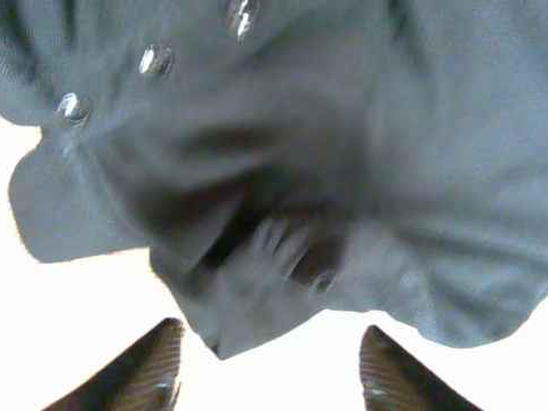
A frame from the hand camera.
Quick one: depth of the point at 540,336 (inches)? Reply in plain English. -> The distance between the lens and the point at 540,336 is 7.9 in.
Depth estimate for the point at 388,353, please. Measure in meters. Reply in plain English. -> The camera is separated from the point at 388,353 by 0.073 m.
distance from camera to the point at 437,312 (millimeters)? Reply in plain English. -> The camera is separated from the point at 437,312 by 172 mm.
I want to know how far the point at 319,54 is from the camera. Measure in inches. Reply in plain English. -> The point at 319,54 lies at roughly 5.5 in from the camera.
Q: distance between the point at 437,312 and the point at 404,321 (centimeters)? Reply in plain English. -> The distance from the point at 437,312 to the point at 404,321 is 2.0 cm.
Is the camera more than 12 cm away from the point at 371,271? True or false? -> True
